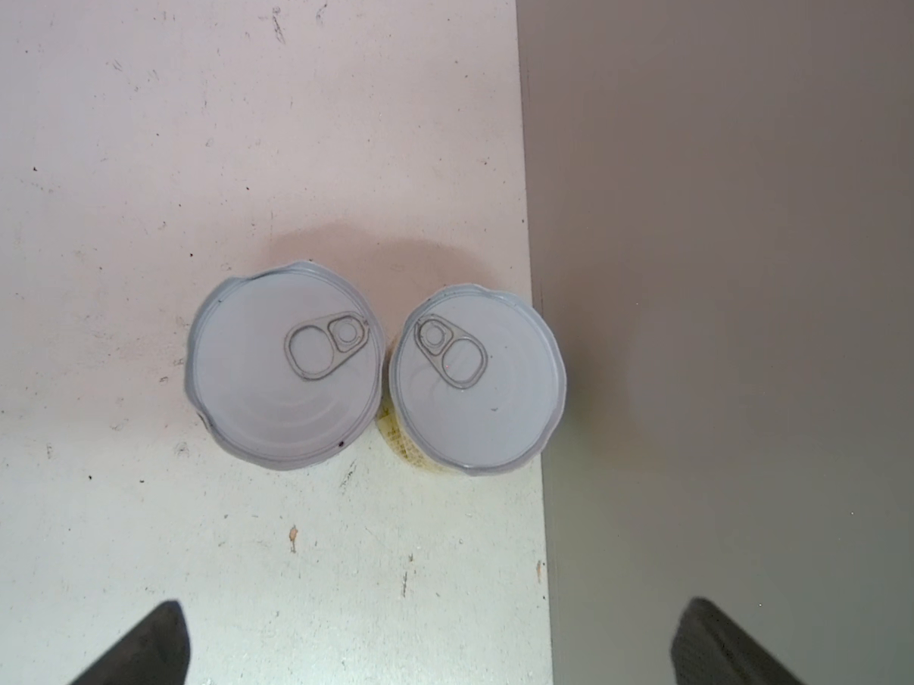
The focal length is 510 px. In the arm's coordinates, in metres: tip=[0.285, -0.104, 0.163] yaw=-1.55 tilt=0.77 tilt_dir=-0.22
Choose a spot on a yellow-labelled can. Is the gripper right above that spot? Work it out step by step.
Yellow-labelled can: at (477, 378)
Going straight down, the gripper lands at: (348, 554)
Gap right in the image ≈ 0.044 m
Gap up in the image ≈ 0.068 m
Image right, in the arm's axes = (cos(yaw), sin(yaw)) = (cos(-1.55), sin(-1.55)) = (0.021, -1.000)
Image up, in the arm's axes = (-sin(yaw), cos(yaw)) = (1.000, 0.021)
Move = gap right × image right + gap up × image up = 0.044 × (0.021, -1.000) + 0.068 × (1.000, 0.021) = (0.069, -0.043) m
Target = tip + move = (0.285, -0.104) + (0.069, -0.043) = (0.354, -0.147) m
Length of the move = √(0.069² + (-0.043)²) = 0.081 m
Lined up (within 0.02 m)? 0.081 ≥ 0.02, so no
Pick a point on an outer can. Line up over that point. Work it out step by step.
Outer can: at (283, 363)
Going straight down, the gripper lands at: (348, 554)
Gap right in the image ≈ -0.033 m
Gap up in the image ≈ 0.070 m
Image right, in the arm's axes = (cos(yaw), sin(yaw)) = (cos(-1.55), sin(-1.55)) = (0.021, -1.000)
Image up, in the arm's axes = (-sin(yaw), cos(yaw)) = (1.000, 0.021)
Move = gap right × image right + gap up × image up = -0.033 × (0.021, -1.000) + 0.070 × (1.000, 0.021) = (0.069, 0.034) m
Target = tip + move = (0.285, -0.104) + (0.069, 0.034) = (0.354, -0.070) m
Length of the move = √(0.069² + 0.034²) = 0.077 m
Lined up to begin with (within 0.02 m)? 0.077 ≥ 0.02, so no
